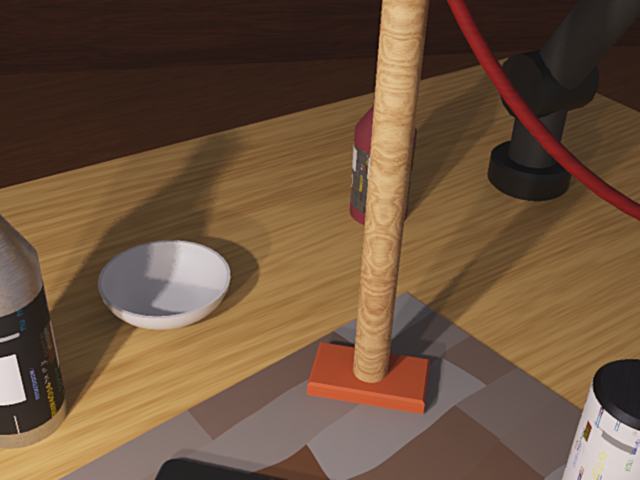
Between the surface at column 5, row 266 and the bowl at pixel column 164, row 284, which is at greater depth? bowl at pixel column 164, row 284
Between the surface at column 295, row 2 and the surface at column 547, row 139, which is at greater depth? surface at column 295, row 2
Between the surface at column 75, row 437 and the surface at column 583, row 329, which is at greater depth? surface at column 583, row 329
Between the surface at column 87, row 426 and the surface at column 356, row 249, which is at greater depth? surface at column 356, row 249
